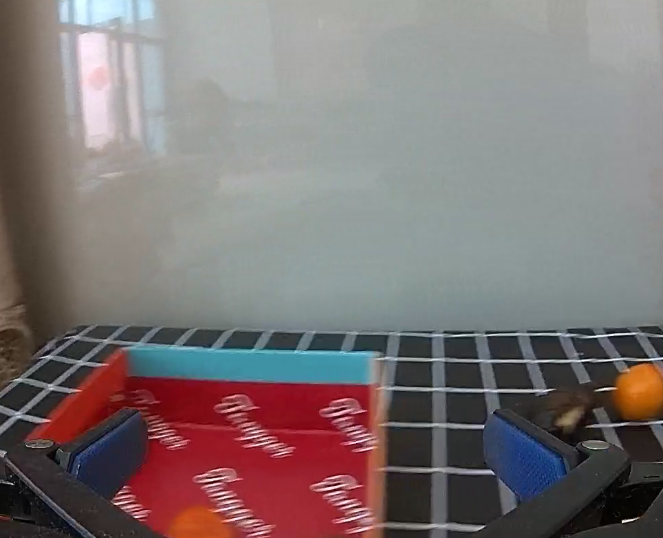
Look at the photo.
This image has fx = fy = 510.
Query: From the camera's viewpoint, is the spot at pixel <595, 71> closer in than the red box at <248, 365>? Yes or no?
Result: No.
Query: So how far away from us is the spot at pixel <266, 324> in this picture?
Result: 52.6 cm.
Query: Which one's further back, the spot at pixel <146, 209> or the spot at pixel <312, 40>?
Result: The spot at pixel <146, 209>.
Query: Let me know the depth of the spot at pixel <507, 376>.
Result: 37.5 cm.
Query: Tell me the distance from the viewpoint to the spot at pixel <409, 306>.
Result: 49.9 cm.
Query: Give the depth of the spot at pixel <88, 62> relative to the camera.
Result: 47.8 cm.
Query: Quick check: how far is the red box at <248, 365> from the spot at pixel <266, 324>?
Result: 21.5 cm.
Query: Report the point-to-point distance between the spot at pixel <409, 306> and the spot at pixel <595, 71>.
Result: 29.5 cm.
